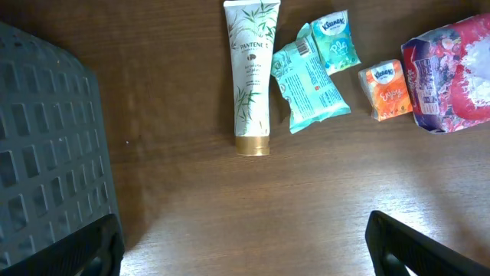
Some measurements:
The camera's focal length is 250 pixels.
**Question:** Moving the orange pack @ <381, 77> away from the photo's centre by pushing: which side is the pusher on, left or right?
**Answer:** left

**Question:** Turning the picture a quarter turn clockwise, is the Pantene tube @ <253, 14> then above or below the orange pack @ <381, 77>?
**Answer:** above

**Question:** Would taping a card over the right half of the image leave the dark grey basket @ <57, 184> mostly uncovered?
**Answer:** yes

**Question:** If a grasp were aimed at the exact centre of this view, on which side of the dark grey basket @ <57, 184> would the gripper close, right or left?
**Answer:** right

